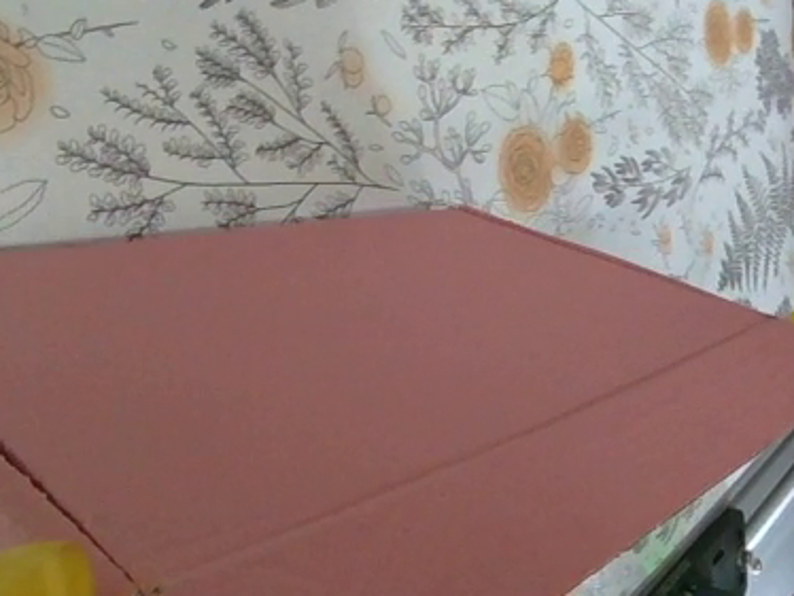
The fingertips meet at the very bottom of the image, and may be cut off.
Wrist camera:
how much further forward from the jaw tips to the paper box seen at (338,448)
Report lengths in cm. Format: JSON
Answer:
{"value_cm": 4.0}
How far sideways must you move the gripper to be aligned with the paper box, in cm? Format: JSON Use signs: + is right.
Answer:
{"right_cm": -2.7}
